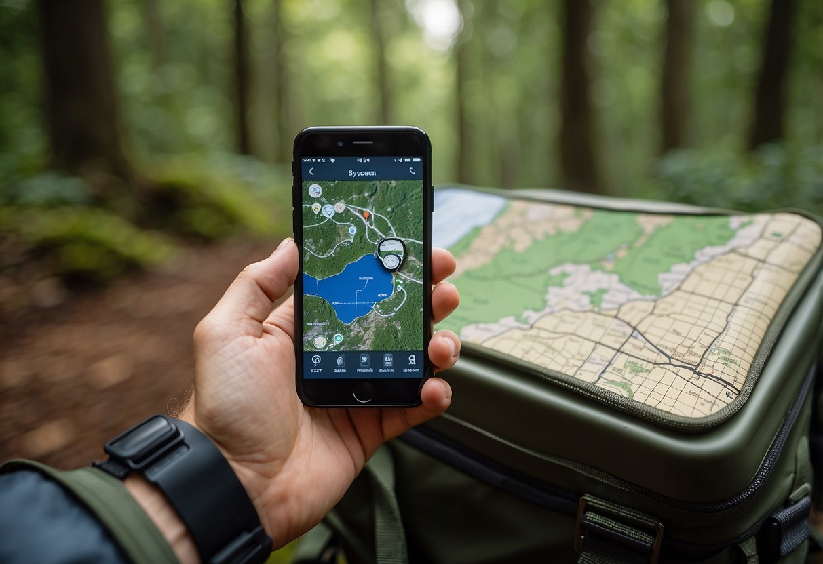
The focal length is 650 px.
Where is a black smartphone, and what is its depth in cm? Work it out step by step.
Location: (362, 265)
Opposite edges: (362, 129), (362, 405)
Apparent size = 405 - 129 = 276 px
Actual size ≈ 13.7 cm
Depth = focal length · actual size / apparent size = 650 · 13.7 / 276 = 32.3 cm
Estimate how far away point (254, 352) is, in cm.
29.9
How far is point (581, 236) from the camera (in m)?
0.41
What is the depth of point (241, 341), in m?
0.30
